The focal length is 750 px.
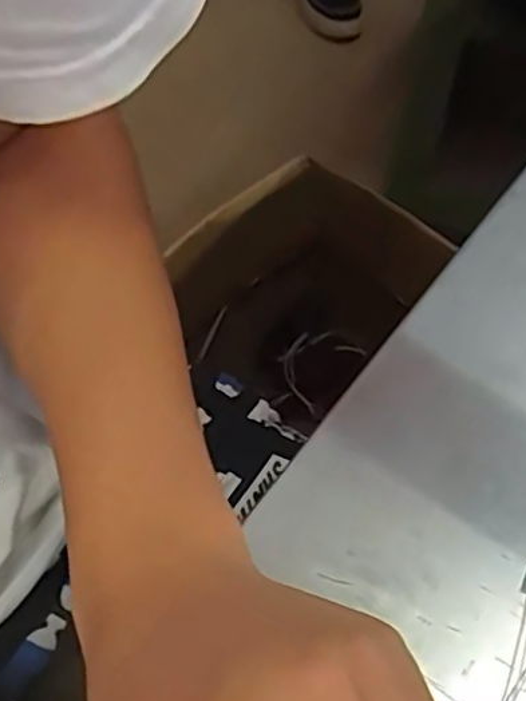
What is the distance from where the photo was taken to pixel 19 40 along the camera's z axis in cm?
24.6

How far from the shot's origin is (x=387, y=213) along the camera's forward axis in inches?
34.49

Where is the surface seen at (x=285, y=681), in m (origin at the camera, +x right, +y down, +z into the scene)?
(0.006, 0.083, 0.176)

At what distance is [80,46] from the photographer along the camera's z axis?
24.7 centimetres

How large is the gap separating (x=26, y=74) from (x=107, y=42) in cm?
2.8

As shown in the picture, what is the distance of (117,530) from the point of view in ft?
0.810

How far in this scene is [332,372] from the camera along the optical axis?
1.152m

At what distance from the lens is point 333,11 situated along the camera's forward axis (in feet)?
5.472

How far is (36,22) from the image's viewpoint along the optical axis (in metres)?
0.241

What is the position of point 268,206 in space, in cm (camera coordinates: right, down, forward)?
(1.2, -16.4, 93.8)

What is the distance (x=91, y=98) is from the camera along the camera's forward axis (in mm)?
260

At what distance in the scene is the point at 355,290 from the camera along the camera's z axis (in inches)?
40.39

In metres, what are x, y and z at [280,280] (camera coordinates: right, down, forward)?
(0.030, -0.089, 1.077)
